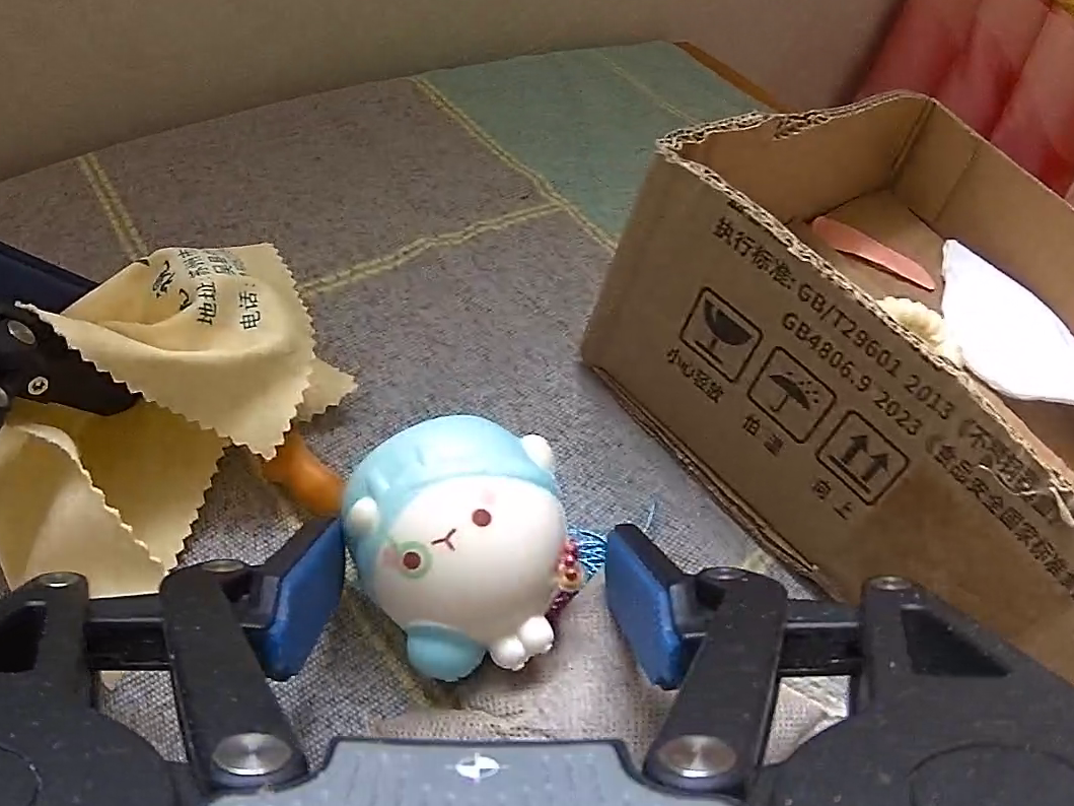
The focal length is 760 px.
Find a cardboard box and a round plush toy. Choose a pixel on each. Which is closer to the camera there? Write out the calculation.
Cardboard box: at (746, 339), depth ≈ 17.9 cm
Round plush toy: at (453, 518), depth ≈ 12.5 cm
Compare the depths: 12.5 < 17.9
Closer to the camera: round plush toy
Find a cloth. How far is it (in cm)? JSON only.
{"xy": [211, 335], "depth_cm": 16.3}
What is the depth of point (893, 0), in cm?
64.1
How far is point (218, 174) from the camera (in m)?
0.263
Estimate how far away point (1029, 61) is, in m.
0.550
